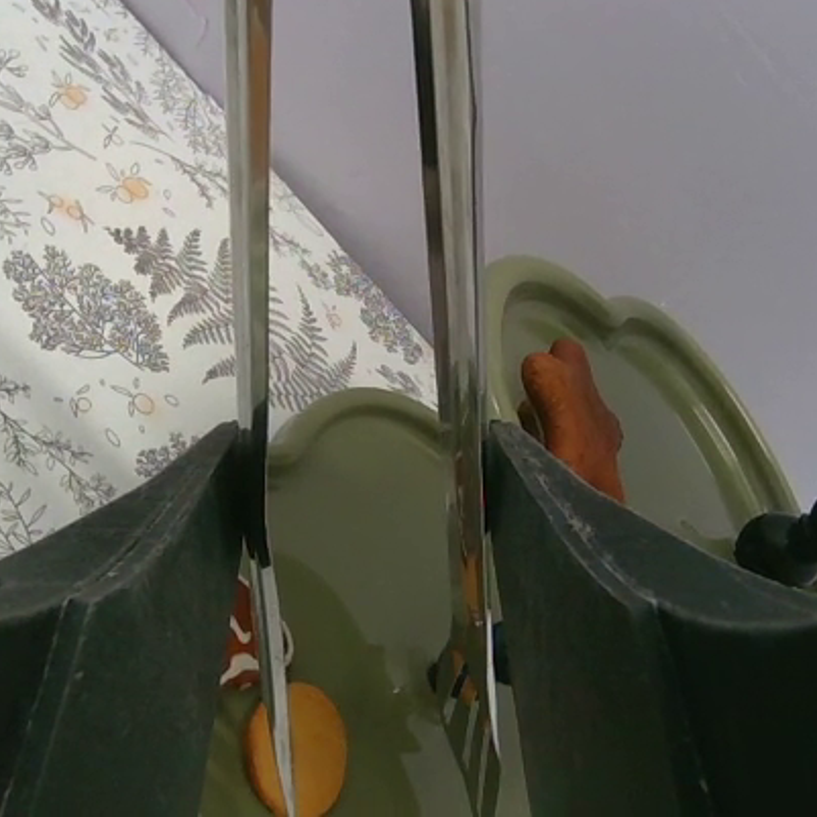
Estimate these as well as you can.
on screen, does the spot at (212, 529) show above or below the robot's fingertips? Below.
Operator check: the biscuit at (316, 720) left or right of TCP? Left.
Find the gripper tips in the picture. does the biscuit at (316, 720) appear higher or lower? Lower.
